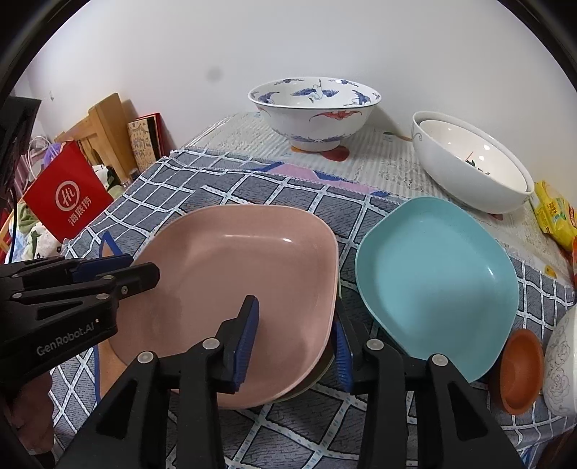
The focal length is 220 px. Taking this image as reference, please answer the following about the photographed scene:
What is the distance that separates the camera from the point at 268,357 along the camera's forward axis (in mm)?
114

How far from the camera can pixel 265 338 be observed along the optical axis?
0.124 m

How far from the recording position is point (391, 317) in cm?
14.6

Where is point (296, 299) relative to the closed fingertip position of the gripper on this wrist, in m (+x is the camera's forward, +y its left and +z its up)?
(0.009, -0.001, 0.003)

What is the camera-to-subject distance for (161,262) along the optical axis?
0.152 m

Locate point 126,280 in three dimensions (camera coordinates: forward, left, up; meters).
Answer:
(0.109, 0.104, -0.021)

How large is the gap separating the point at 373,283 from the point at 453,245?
0.094m

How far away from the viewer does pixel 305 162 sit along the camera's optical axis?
27.0 centimetres

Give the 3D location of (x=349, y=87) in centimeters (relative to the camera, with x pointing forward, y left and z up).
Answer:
(28.4, -9.0, 25.4)

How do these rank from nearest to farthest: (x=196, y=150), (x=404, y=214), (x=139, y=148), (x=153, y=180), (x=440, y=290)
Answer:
(x=440, y=290), (x=404, y=214), (x=153, y=180), (x=196, y=150), (x=139, y=148)

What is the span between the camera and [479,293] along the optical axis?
144 millimetres

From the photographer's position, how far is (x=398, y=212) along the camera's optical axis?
0.169 metres

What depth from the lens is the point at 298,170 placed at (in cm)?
24.4

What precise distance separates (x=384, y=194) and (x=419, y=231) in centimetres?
5.4

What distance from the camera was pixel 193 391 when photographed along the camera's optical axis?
0.052 m

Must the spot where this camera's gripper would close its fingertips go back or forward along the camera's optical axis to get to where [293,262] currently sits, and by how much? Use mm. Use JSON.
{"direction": "forward", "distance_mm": 26}

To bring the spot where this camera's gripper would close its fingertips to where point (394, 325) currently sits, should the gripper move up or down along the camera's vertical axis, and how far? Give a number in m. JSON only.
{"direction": "down", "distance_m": 0.021}

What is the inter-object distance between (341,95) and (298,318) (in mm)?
345

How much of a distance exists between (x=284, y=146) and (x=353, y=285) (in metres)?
0.233

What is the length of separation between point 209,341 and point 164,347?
0.247 ft

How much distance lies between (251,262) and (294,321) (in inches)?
2.23

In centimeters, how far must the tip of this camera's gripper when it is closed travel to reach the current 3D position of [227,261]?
6.7

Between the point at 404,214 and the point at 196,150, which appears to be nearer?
the point at 404,214

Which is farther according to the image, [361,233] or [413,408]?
[361,233]

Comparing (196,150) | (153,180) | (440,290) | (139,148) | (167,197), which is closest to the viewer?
(440,290)

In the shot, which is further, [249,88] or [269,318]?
[249,88]

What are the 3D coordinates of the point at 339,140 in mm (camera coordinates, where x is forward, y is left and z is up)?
(268, -61, 140)
